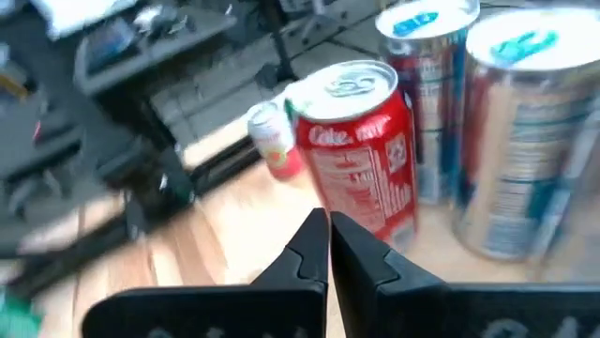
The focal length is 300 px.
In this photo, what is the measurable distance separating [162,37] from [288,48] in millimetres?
2480

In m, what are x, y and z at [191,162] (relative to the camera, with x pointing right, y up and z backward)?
(-0.239, 0.011, -0.635)

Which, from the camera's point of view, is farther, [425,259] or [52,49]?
[52,49]

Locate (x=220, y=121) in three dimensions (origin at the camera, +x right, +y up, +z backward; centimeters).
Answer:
(-69.9, 38.2, -249.0)

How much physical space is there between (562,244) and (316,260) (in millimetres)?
132

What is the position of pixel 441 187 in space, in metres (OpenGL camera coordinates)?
(0.094, -0.013, -0.212)

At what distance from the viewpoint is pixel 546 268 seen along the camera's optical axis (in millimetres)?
154

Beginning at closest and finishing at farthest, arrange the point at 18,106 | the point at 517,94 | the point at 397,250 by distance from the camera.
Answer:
the point at 517,94 < the point at 397,250 < the point at 18,106

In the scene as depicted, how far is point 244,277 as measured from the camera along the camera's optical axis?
0.408 m

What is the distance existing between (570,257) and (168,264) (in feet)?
1.563

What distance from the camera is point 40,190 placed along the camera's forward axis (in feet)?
8.057

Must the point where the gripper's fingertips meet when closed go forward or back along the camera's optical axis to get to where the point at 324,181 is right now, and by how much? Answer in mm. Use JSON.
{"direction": "forward", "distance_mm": 51}

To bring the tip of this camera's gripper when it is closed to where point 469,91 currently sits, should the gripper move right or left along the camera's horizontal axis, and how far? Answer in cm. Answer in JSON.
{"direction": "right", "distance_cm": 6.2}

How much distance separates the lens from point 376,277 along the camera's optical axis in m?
0.061

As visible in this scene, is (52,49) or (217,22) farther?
(217,22)

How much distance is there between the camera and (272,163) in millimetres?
500

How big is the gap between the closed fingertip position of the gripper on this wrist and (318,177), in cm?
5.5

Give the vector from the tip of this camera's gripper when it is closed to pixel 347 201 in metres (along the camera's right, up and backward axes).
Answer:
(0.012, 0.001, -0.054)

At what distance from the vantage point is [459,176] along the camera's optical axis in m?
0.172

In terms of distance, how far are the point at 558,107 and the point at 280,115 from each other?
14.80 inches

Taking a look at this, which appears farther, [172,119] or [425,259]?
[172,119]

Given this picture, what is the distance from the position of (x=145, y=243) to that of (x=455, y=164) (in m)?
0.496

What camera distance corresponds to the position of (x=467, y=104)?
0.458 ft

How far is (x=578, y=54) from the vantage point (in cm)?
10.4

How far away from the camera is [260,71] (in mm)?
2899

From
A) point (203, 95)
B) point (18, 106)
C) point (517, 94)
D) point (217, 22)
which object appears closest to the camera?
point (517, 94)

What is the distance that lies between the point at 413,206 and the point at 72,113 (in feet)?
1.580
